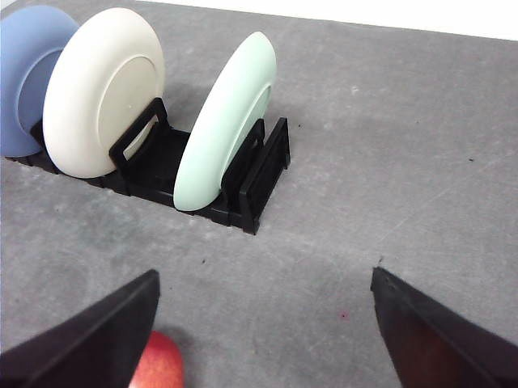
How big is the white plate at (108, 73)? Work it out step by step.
Real size ≈ 18.2 cm
Opposite edges: (55, 162), (145, 21)
Size in pixels = √((145 - 55)² + (162 - 21)²) = 167 px
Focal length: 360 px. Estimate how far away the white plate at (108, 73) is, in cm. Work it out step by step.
Depth = focal length × real size / size in pixels = 360 × 18.2 / 167 = 39.2 cm
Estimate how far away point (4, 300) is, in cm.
40.3
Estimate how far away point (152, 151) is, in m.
0.506
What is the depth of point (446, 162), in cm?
45.9
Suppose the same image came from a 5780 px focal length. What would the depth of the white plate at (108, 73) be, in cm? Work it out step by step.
Depth = focal length × real size / size in pixels = 5780 × 18.2 / 167 = 629.9 cm
